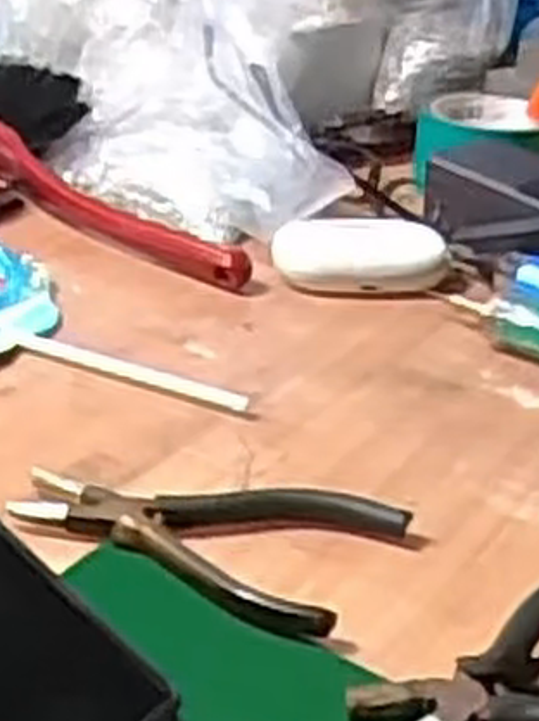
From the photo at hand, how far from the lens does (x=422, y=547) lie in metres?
0.514

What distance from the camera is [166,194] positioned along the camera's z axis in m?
0.771

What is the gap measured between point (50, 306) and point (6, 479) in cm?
14.7

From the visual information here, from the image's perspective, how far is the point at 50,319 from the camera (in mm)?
663

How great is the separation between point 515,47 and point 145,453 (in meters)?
0.542

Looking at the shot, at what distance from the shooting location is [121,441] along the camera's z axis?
22.23 inches

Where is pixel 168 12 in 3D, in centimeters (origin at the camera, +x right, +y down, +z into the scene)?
(-6.4, -22.1, 83.6)

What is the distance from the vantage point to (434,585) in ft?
1.622

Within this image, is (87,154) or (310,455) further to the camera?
(87,154)

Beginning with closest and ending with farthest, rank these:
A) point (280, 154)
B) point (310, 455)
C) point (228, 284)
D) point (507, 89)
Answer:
point (310, 455) → point (228, 284) → point (280, 154) → point (507, 89)

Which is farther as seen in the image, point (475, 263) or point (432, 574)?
point (475, 263)

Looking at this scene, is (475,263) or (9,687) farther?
(475,263)

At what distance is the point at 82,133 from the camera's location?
84.2cm

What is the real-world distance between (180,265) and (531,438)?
0.720ft

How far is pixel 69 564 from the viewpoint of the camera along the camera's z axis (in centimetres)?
49.4

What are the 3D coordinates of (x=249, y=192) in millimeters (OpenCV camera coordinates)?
(-11, -92, 724)

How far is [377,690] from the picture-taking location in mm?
423

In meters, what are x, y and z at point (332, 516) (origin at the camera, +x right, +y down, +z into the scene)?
(0.024, 0.060, 0.518)

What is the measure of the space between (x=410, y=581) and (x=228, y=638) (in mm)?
77

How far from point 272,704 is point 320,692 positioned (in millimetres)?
17

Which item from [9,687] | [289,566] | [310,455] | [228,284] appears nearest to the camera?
[9,687]

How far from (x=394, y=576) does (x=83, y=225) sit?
0.345m

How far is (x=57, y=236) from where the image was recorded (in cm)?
76.7
